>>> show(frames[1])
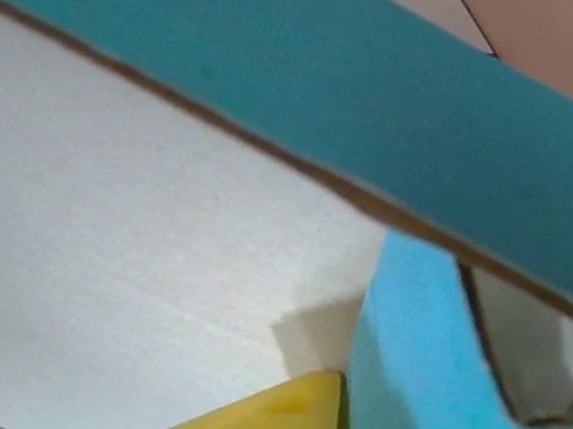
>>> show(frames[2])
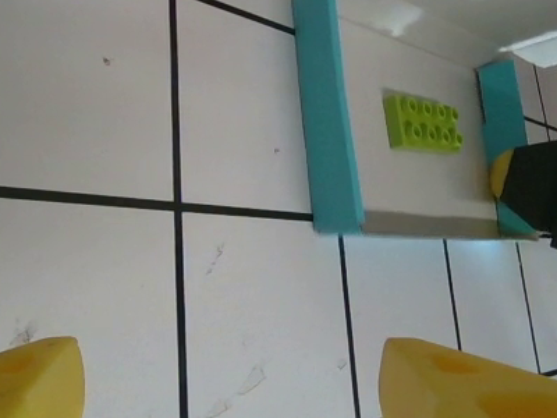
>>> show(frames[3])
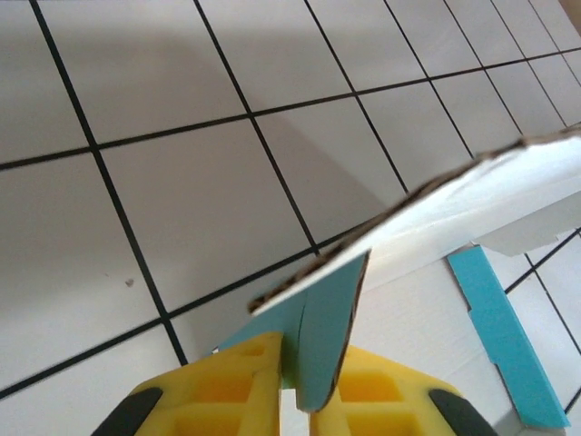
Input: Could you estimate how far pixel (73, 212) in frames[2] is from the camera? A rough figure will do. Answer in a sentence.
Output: I'd estimate 19 cm.
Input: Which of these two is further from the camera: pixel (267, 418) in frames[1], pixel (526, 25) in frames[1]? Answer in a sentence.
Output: Pixel (526, 25) in frames[1] sits farther back.
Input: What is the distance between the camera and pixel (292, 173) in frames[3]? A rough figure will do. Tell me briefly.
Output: Roughly 24 cm from the viewpoint.
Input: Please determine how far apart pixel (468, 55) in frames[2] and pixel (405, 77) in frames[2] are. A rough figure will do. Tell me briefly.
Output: 8 cm or so.
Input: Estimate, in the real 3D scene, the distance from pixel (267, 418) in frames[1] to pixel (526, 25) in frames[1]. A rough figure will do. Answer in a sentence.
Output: That's roughly 26 cm.
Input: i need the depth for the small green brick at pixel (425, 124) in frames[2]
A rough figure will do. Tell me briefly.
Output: Looks like 35 cm.
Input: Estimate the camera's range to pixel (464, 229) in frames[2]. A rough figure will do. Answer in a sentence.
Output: The camera is 38 cm from pixel (464, 229) in frames[2].
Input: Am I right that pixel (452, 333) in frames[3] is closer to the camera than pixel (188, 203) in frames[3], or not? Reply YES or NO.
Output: NO
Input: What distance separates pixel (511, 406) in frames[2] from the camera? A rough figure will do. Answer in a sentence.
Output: I'd say 8 cm.
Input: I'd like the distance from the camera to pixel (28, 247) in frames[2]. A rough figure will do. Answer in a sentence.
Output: It's about 18 cm away.
